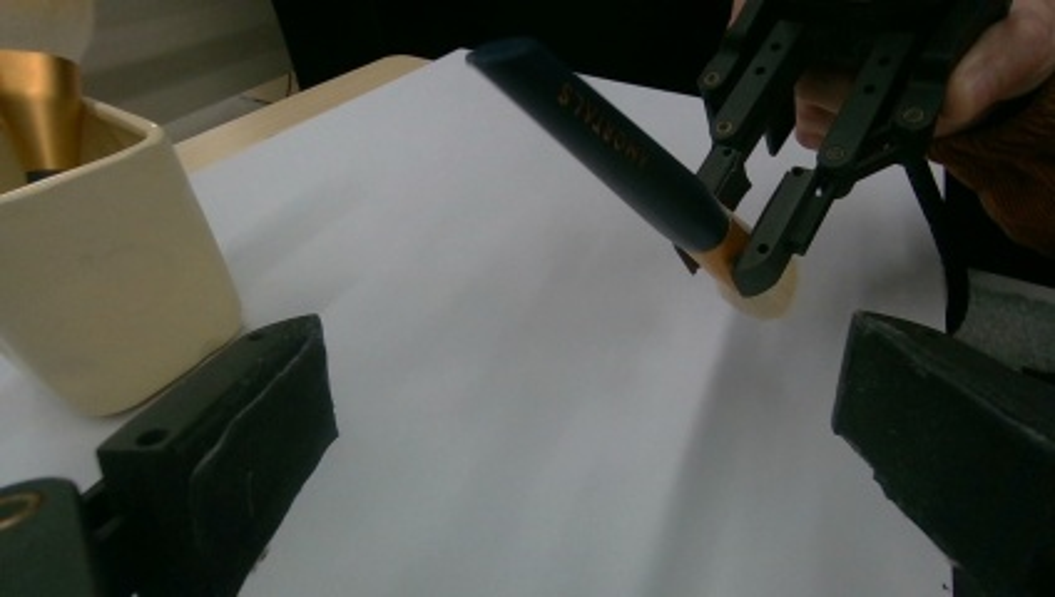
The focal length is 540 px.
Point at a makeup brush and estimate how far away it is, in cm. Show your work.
Position in the image: (635, 167)
Endpoints: (617, 192), (658, 145)
Size in the image = sqrt((658 - 617)**2 + (192 - 145)**2) = 62 px
Actual size ~ 1.4 cm
Depth = focal length * actual size / size in the image = 540 * 1.4 / 62 = 12.2 cm
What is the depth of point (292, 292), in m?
0.31
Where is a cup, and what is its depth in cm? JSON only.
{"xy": [118, 297], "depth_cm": 21.1}
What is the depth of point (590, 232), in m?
0.35
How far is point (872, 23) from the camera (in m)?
0.18
